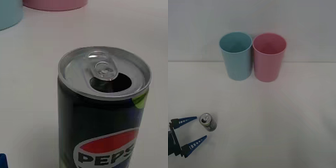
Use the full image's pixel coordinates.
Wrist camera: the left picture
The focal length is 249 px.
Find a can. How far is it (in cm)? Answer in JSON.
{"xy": [104, 126], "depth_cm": 13.0}
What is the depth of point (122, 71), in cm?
14.3
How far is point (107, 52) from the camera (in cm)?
15.3
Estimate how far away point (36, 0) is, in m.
0.456
